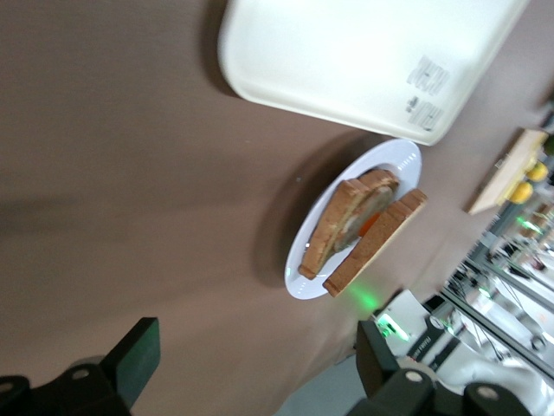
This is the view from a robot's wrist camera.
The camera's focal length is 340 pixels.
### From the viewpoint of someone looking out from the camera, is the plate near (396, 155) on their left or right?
right

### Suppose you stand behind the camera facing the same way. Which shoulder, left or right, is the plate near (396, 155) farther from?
left

